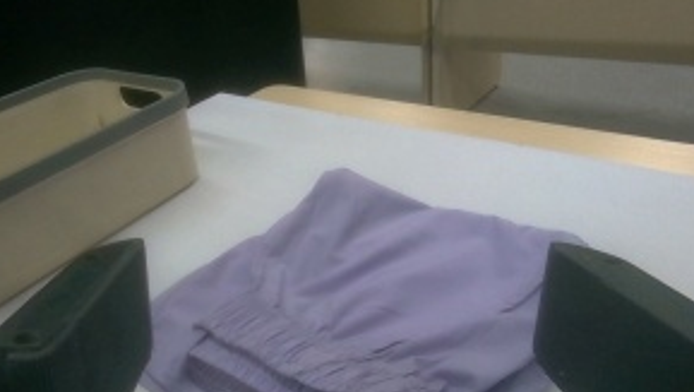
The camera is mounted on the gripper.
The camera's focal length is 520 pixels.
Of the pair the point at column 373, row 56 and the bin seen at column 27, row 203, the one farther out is the point at column 373, row 56.
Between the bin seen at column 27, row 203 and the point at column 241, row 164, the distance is 20.5 centimetres.
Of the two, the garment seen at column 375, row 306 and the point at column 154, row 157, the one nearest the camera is the garment seen at column 375, row 306.
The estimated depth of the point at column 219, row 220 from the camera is 42.9 centimetres.
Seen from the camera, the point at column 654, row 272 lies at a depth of 33.4 centimetres.
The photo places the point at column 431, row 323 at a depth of 28.7 centimetres.
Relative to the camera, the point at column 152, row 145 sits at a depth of 43.1 centimetres.
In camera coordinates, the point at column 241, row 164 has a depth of 51.1 centimetres.
